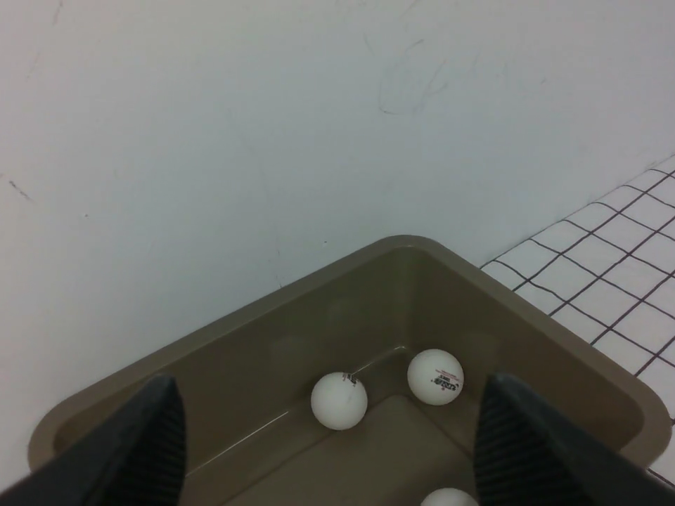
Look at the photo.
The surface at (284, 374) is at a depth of 43.0 cm.
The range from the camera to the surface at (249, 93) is 32.4 cm.
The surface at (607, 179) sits 63.6 cm from the camera.
